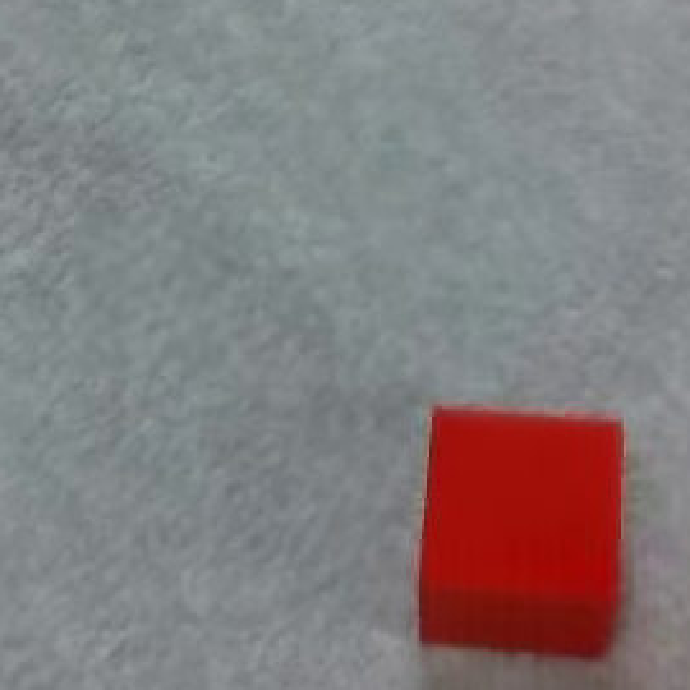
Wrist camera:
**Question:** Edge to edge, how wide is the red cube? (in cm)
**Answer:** ~3.8 cm

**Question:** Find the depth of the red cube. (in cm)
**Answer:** ~29.9 cm

